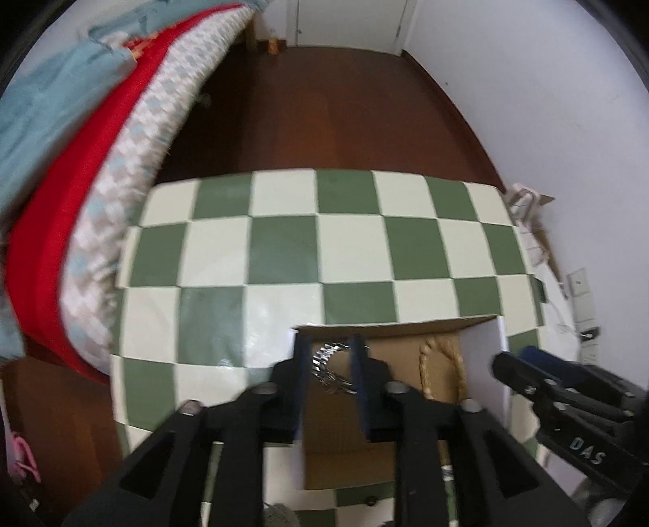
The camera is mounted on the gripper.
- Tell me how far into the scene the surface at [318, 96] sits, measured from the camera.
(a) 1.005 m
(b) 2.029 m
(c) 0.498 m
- (a)
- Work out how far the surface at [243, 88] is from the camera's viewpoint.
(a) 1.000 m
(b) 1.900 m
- (a)
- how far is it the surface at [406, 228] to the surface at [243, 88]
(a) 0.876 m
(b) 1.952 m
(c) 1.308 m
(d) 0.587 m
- (c)
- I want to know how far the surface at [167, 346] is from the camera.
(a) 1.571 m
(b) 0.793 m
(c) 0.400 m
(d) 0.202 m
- (d)
